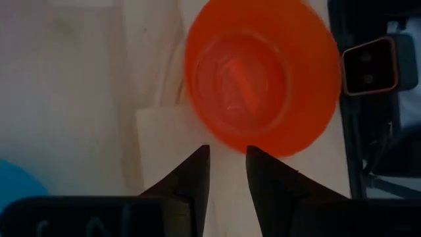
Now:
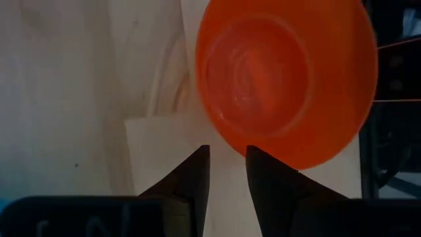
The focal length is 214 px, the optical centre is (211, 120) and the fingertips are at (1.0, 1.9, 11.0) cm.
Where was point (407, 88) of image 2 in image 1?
[377, 80]
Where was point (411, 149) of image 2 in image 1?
[386, 136]
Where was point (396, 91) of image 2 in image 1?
[369, 84]
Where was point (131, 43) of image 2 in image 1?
[140, 47]
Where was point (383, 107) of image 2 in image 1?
[361, 100]
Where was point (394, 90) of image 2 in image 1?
[366, 83]
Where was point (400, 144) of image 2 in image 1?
[378, 132]
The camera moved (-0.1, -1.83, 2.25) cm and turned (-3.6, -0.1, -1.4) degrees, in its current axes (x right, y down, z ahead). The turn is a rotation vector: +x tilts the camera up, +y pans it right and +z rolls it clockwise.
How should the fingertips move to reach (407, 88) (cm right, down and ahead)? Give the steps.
Match in image 1: (377, 80)
Lens distortion: small
Corrected for the turn = (377, 80) rotated by (3.6, 0.1, 1.4) degrees = (381, 70)
Disparity in x = 381 − 407 = -26 px
Pixels from centre = 381 − 211 = 170 px
Depth = (focal length × move right − pixels from centre × move ahead) ÷ disparity = (214 × (-0.1) − 170 × 2.25) ÷ (-26) = (-21.4 − 382.5) ÷ (-26) = -403.9 ÷ (-26) = 15.5 cm
Right of the camera ≈ 14.4 cm
Down from the camera ≈ -2.4 cm
Offset = (right, down, depth) − fingertips = (14.4, -2.4, 15.5) − (1.0, 1.9, 11.0) = (13.4, -4.3, 4.5) cm
Between the fingers? no
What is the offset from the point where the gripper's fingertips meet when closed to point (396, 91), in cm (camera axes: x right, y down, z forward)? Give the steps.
Match in image 1: (369, 84)
Lens distortion: small
Corrected for the turn = (369, 84) rotated by (3.6, 0.1, 1.4) degrees = (373, 74)
Disparity in x = 373 − 396 = -23 px
Pixels from centre = 373 − 211 = 162 px
Depth = (focal length × move right − pixels from centre × move ahead) ÷ disparity = (214 × (-0.1) − 162 × 2.25) ÷ (-23) = (-21.4 − 364.5) ÷ (-23) = -385.9 ÷ (-23) = 16.8 cm
Right of the camera ≈ 14.8 cm
Down from the camera ≈ -2.3 cm
Offset = (right, down, depth) − fingertips = (14.8, -2.3, 16.8) − (1.0, 1.9, 11.0) = (13.8, -4.2, 5.8) cm
Between the fingers? no
